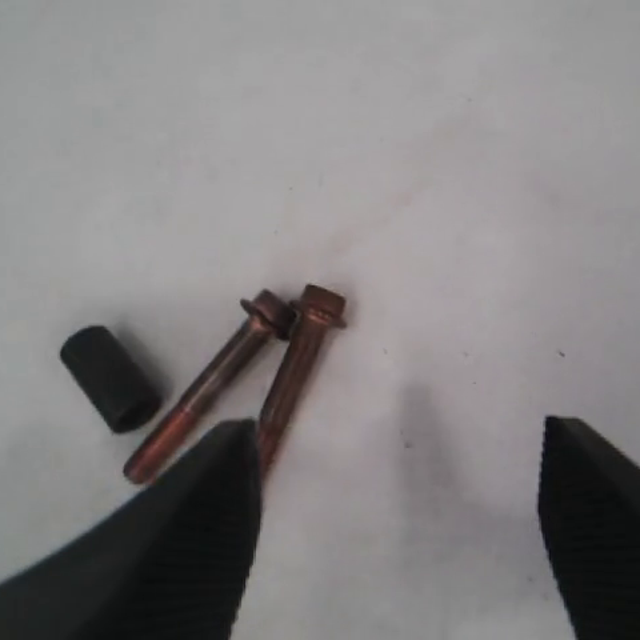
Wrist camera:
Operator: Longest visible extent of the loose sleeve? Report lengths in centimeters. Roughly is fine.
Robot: 4cm
